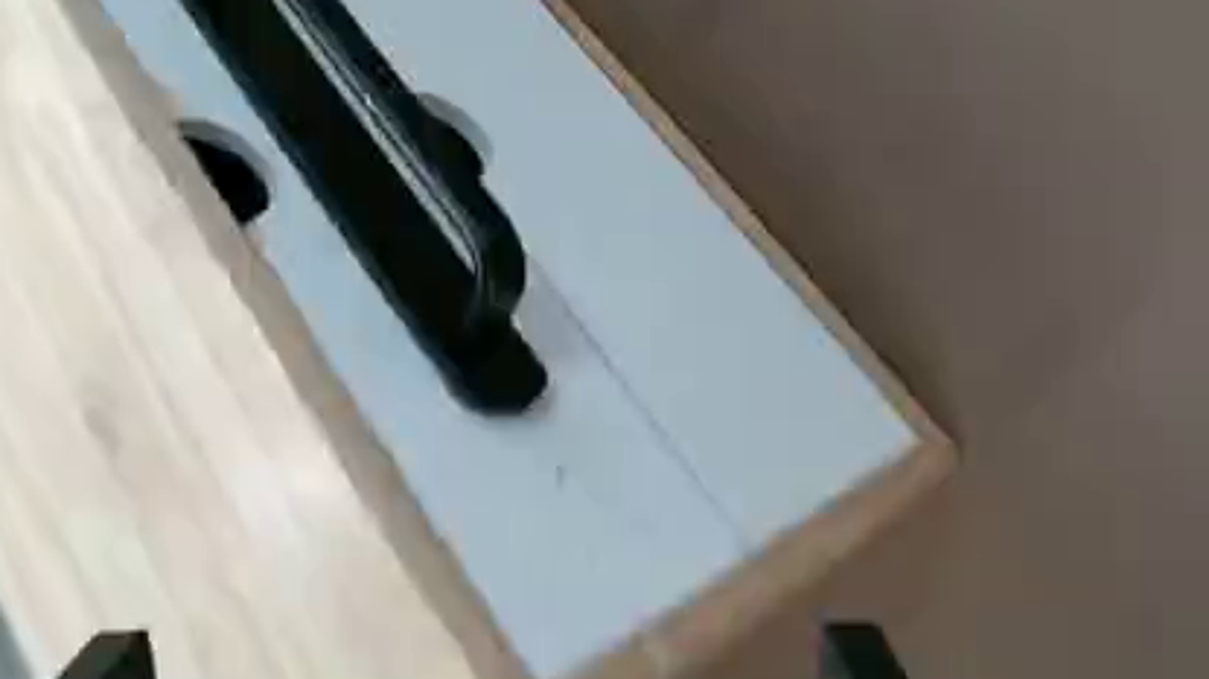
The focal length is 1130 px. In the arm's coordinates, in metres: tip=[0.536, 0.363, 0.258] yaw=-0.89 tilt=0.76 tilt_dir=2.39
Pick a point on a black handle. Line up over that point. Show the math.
Black handle: pixel (391, 173)
Where the gripper would land: (1110, 287)
Error right in the image ≈ -0.136 m
Error up in the image ≈ 0.039 m
Image right, in the arm's axes = (cos(yaw), sin(yaw)) = (cos(-0.89), sin(-0.89)) = (0.629, -0.777)
Image up, in the arm's axes = (-sin(yaw), cos(yaw)) = (0.777, 0.629)
Move = error right × image right + error up × image up = -0.136 × (0.629, -0.777) + 0.039 × (0.777, 0.629) = (-0.055, 0.130) m
New position = tip + move = (0.536, 0.363) + (-0.055, 0.130) = (0.481, 0.493) m
Distance to move = √((-0.055)² + 0.130²) = 0.141 m
Lined up already (within 0.02 m)? 0.141 ≥ 0.02, so no
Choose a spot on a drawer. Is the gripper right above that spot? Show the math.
Drawer: pixel (412, 595)
Where the gripper would land: (1110, 287)
Error right in the image ≈ -0.075 m
Error up in the image ≈ -0.041 m
Image right, in the arm's axes = (cos(yaw), sin(yaw)) = (cos(-0.89), sin(-0.89)) = (0.629, -0.777)
Image up, in the arm's axes = (-sin(yaw), cos(yaw)) = (0.777, 0.629)
Move = error right × image right + error up × image up = -0.075 × (0.629, -0.777) + (-0.041) × (0.777, 0.629) = (-0.079, 0.032) m
New position = tip + move = (0.536, 0.363) + (-0.079, 0.032) = (0.457, 0.395) m
Distance to move = √((-0.079)² + 0.032²) = 0.085 m
Lined up (within 0.02 m)? 0.085 ≥ 0.02, so no
